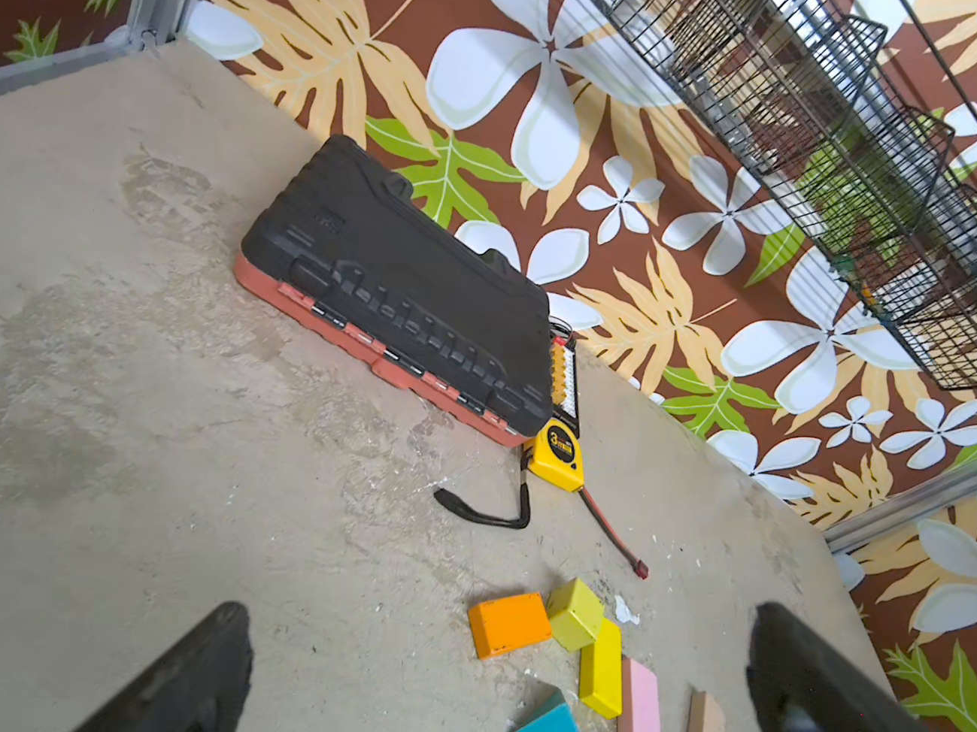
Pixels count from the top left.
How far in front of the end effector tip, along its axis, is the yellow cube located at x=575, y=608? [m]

I'd say 0.180 m.

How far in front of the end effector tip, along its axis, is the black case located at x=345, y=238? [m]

I'd say 0.314 m.

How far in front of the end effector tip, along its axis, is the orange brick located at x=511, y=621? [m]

I'd say 0.162 m.

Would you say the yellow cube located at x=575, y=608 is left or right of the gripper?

Right, no doubt.

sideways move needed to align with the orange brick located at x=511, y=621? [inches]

My estimate is 0.4 in to the right.

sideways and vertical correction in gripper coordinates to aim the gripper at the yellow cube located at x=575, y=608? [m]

Shift 0.056 m to the right and 0.226 m down.

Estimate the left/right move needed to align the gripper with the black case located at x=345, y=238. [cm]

Around 11.1 cm to the left.

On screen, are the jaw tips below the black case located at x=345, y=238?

Yes.

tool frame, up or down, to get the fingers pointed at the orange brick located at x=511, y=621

Go down.

